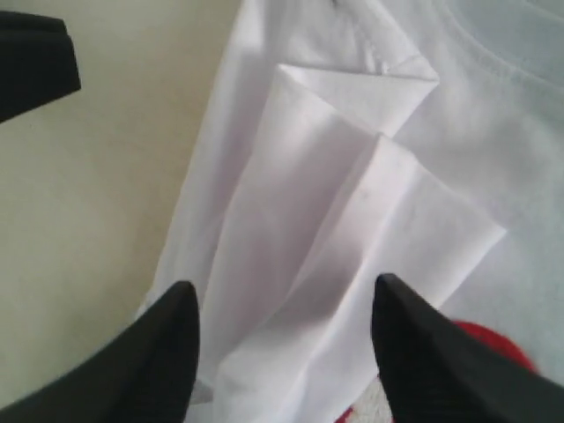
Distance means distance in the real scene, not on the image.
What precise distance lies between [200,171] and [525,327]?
133 millimetres

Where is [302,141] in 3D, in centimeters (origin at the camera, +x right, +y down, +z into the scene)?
(0.8, -1.8, 15.3)

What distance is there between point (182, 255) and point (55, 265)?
0.349 ft

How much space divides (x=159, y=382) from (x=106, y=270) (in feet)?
0.529

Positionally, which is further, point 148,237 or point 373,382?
point 148,237

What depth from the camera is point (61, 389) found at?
0.068 meters

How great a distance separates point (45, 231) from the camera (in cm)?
26.0

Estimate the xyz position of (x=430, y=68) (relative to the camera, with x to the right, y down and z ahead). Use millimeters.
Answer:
(49, -41, 144)

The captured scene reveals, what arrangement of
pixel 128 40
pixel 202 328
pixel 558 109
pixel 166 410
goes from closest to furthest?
pixel 166 410, pixel 558 109, pixel 202 328, pixel 128 40

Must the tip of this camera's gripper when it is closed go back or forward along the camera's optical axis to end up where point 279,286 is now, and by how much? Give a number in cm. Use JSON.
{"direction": "forward", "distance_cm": 3.7}

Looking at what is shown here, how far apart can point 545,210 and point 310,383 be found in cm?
9.2

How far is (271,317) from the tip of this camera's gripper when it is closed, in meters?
0.036

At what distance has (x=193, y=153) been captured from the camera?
0.654 feet

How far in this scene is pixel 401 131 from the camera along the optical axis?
149 millimetres

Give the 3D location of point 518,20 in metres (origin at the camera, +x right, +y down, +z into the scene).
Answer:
(0.071, -0.051, 0.131)

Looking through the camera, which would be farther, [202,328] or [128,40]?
[128,40]

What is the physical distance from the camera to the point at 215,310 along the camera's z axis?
0.169 meters

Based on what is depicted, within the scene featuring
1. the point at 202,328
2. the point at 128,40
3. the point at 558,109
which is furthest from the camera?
the point at 128,40

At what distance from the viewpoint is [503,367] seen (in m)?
0.072

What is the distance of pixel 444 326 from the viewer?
8.6cm

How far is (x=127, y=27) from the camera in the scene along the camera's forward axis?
0.229 m

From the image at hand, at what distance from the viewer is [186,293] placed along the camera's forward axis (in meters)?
0.103

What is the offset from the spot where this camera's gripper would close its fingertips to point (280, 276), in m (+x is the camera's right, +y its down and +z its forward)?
(0.000, -0.002, 0.037)

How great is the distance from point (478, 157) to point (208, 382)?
0.128 meters

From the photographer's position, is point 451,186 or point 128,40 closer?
point 451,186

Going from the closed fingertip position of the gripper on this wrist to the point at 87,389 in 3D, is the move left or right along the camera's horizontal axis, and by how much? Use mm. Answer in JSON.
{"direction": "left", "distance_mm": 29}
